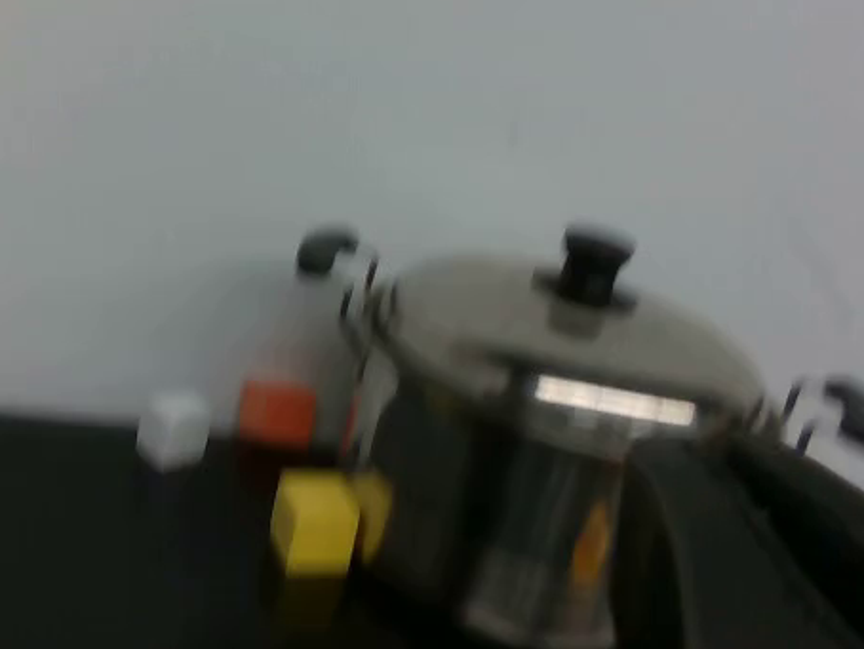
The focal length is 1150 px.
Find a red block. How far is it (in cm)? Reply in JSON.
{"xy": [274, 413], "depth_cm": 76.0}
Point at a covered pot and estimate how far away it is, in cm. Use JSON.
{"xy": [518, 520], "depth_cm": 56.8}
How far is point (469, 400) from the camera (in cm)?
56.0
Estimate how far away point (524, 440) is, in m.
0.551
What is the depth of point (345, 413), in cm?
78.0
